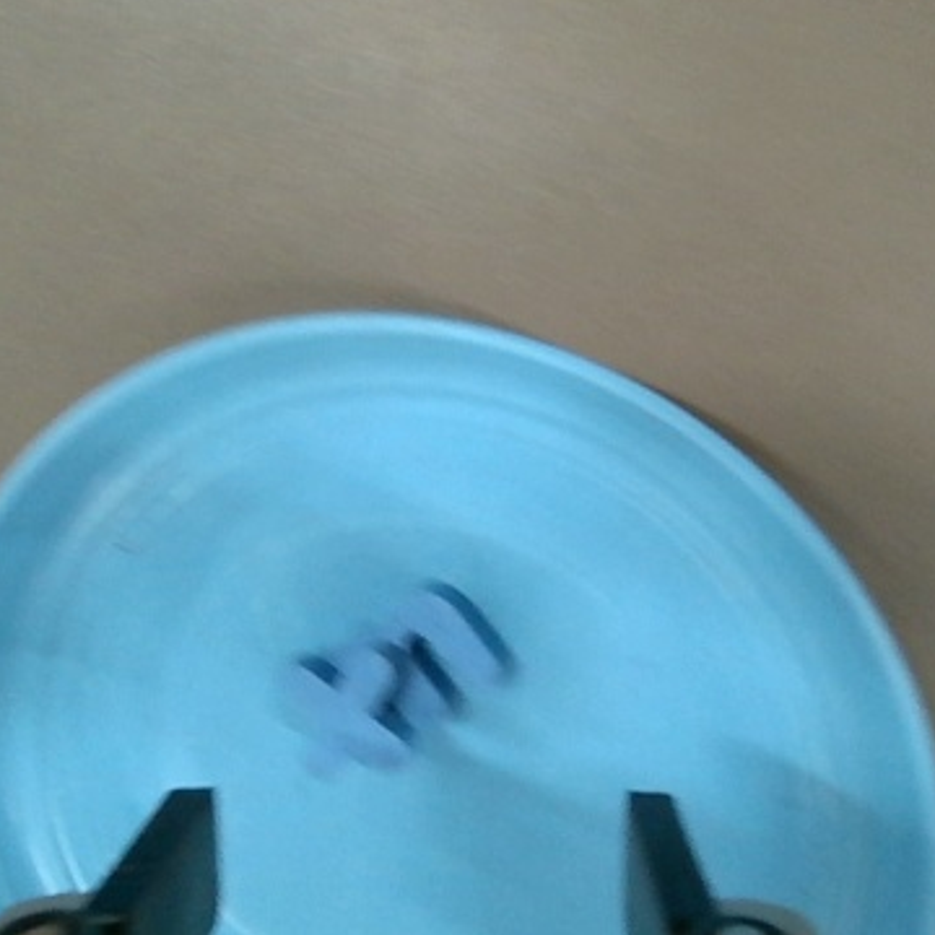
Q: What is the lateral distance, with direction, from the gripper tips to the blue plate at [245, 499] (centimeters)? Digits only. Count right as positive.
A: -3.6
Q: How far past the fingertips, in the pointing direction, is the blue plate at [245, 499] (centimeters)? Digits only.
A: 3.9
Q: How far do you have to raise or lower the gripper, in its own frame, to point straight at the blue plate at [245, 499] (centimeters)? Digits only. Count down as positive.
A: -5.7
